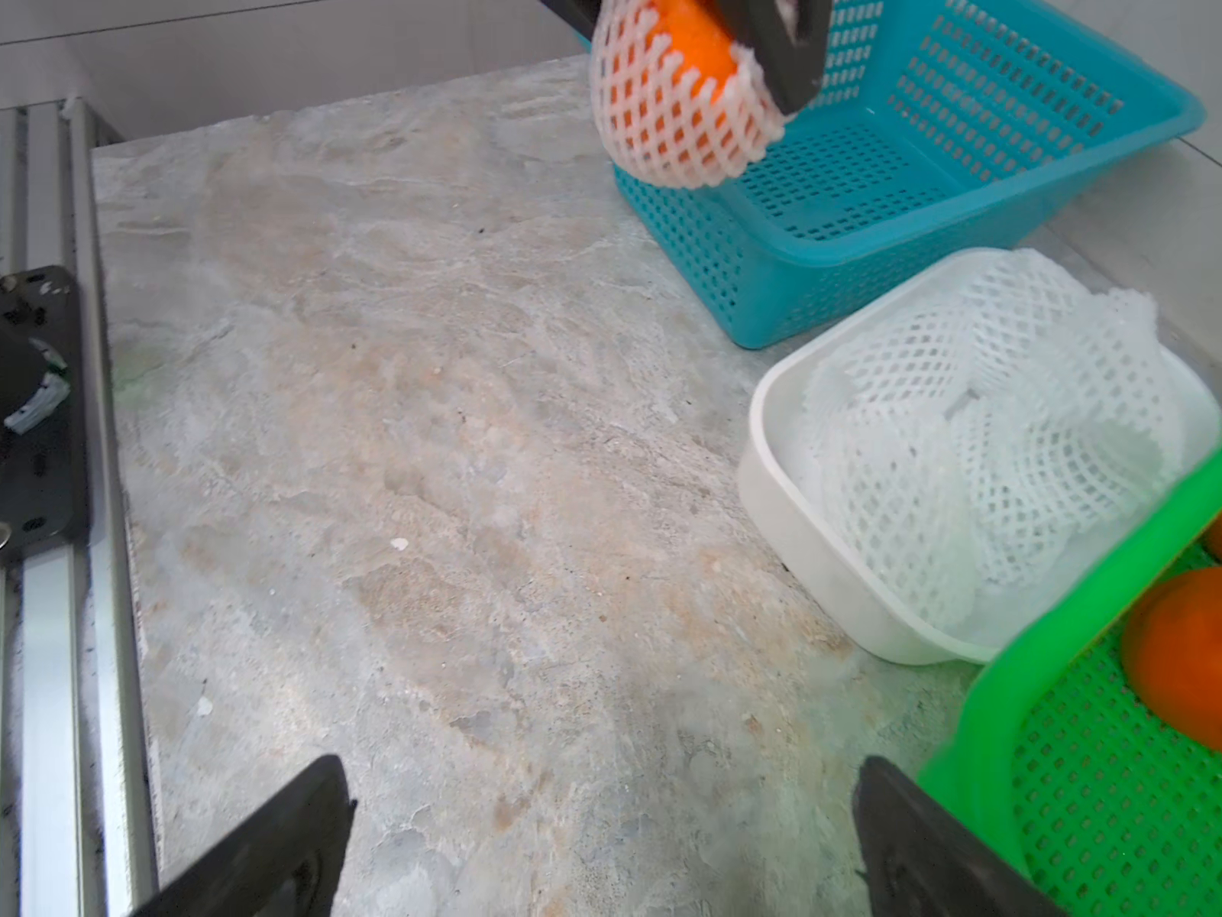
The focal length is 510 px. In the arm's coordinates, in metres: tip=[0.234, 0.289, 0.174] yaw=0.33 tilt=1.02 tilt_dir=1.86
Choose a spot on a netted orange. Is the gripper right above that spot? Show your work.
Netted orange: pixel (674, 111)
Going straight down, the gripper lands at: (568, 808)
Error right in the image: about 0.023 m
Error up in the image: about 0.184 m
Image right, in the arm's axes = (cos(yaw), sin(yaw)) = (cos(0.33), sin(0.33)) = (0.946, 0.324)
Image up, in the arm's axes = (-sin(yaw), cos(yaw)) = (-0.324, 0.946)
Move = error right * image right + error up * image up = 0.023 * (0.946, 0.324) + 0.184 * (-0.324, 0.946) = (-0.038, 0.182) m
Target = tip + move = (0.234, 0.289) + (-0.038, 0.182) = (0.196, 0.471) m
Distance to move = sqrt((-0.038)^2 + 0.182^2) = 0.186 m
Lined up (within 0.02 m)? 0.186 >= 0.02, so no
